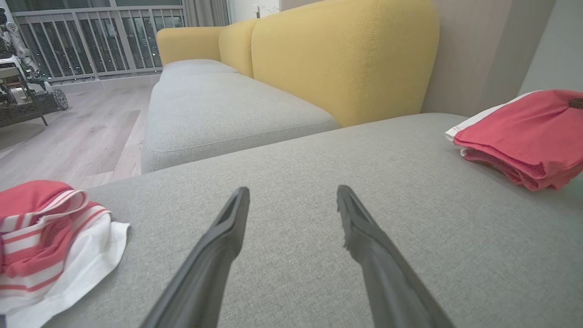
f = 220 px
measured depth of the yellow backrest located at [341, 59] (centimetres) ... 66.5
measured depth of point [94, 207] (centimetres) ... 23.7
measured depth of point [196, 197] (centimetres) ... 27.3
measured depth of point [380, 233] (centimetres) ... 7.3
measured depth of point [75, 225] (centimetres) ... 20.7
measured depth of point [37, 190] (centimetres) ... 20.7
